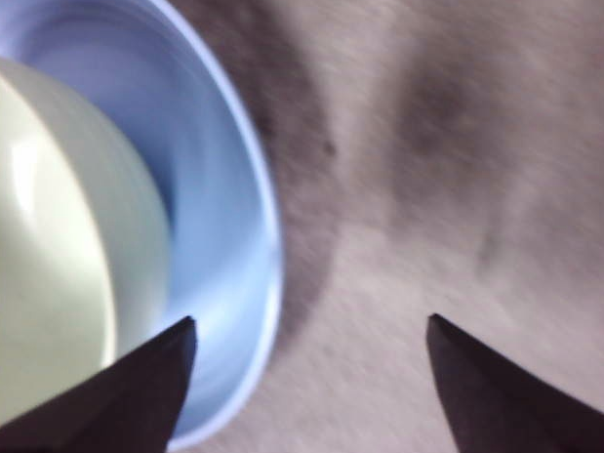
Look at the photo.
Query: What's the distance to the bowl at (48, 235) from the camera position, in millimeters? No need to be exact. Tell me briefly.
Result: Roughly 210 mm.
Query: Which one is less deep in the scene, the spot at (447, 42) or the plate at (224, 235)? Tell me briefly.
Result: It looks like the spot at (447, 42) is nearer.
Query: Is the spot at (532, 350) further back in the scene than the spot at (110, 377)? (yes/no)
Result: Yes.
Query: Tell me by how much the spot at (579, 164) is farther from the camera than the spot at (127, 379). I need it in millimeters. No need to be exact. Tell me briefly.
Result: That's about 37 mm.
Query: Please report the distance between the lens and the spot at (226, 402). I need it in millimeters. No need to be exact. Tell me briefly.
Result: Looks like 167 mm.
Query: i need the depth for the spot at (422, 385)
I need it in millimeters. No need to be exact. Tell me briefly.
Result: About 161 mm from the camera.
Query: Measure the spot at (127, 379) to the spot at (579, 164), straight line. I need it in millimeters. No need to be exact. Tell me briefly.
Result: Around 129 mm, point to point.
